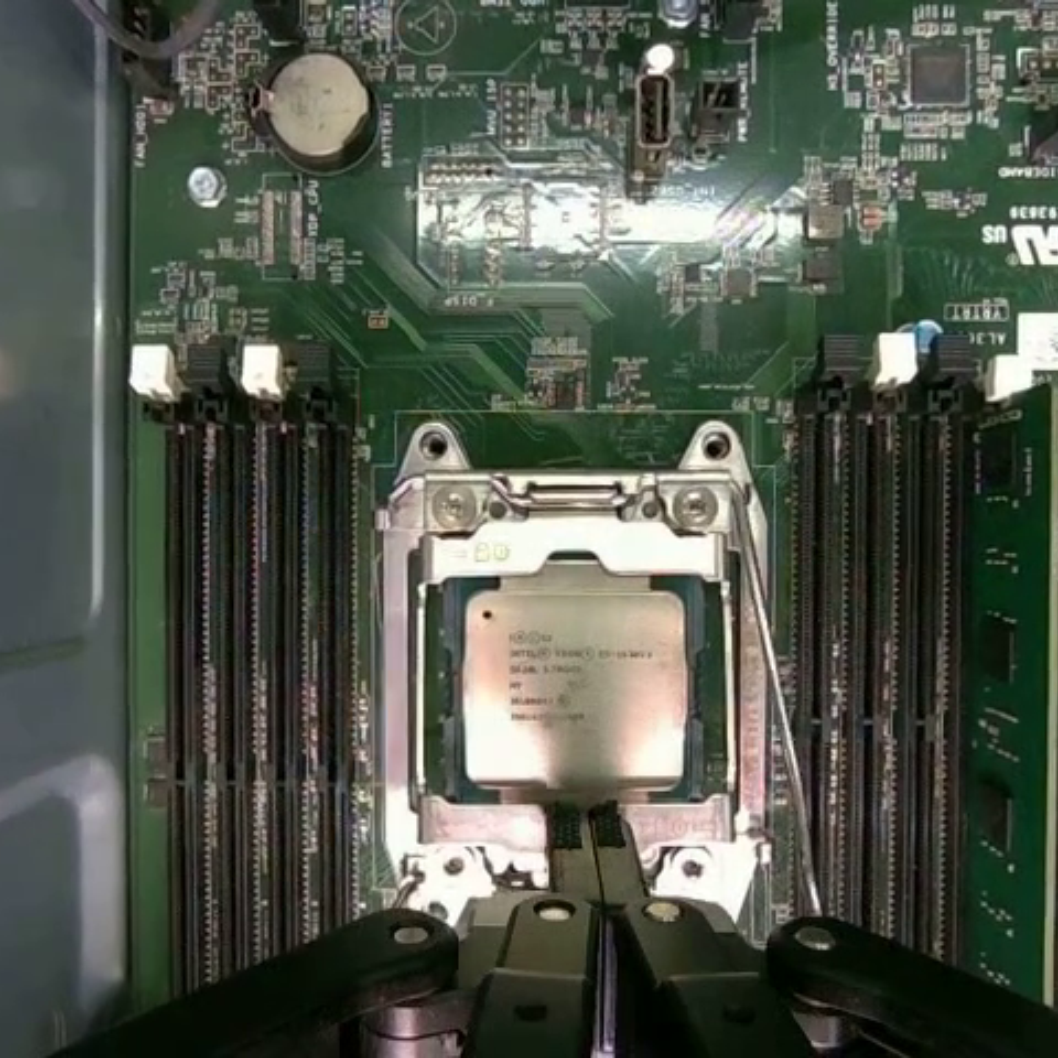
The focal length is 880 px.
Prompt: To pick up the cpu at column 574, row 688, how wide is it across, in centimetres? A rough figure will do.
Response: Just about 4 cm.

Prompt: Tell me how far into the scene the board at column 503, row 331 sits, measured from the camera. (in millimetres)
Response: Roughly 177 mm from the viewpoint.

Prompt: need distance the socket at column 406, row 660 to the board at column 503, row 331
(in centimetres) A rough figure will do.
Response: About 7 cm.

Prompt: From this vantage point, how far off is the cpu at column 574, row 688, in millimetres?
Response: It's about 168 mm away.

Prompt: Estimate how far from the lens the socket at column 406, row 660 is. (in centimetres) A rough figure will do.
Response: Its depth is about 18 cm.

